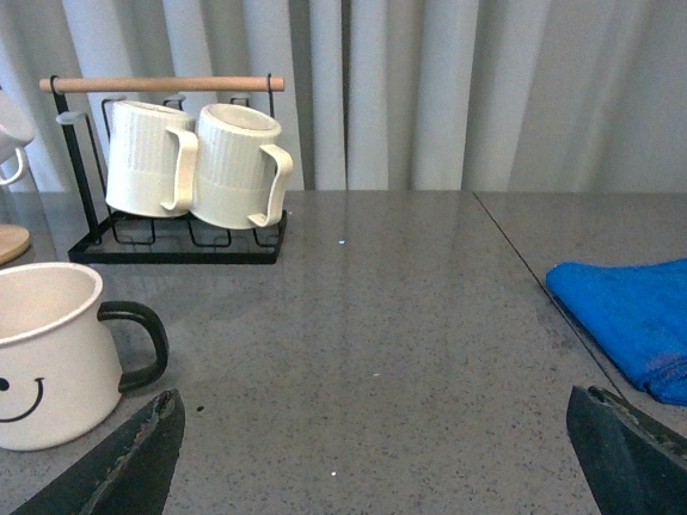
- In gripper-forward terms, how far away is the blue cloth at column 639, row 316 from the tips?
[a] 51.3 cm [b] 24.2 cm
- b
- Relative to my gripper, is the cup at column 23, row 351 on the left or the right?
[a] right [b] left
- b
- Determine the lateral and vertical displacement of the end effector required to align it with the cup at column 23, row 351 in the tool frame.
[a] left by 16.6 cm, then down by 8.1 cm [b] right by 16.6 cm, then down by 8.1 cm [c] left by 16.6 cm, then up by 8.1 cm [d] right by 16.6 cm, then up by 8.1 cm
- a
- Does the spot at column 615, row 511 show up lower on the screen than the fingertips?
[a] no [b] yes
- b
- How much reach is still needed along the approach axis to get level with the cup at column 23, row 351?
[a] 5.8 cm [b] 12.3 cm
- b
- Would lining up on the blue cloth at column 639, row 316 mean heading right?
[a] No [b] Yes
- b
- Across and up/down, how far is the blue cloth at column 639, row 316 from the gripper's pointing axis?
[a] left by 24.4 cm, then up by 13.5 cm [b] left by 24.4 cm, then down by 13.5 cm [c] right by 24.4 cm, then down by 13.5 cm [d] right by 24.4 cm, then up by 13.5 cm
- c
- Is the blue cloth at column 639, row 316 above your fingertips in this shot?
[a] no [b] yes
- b
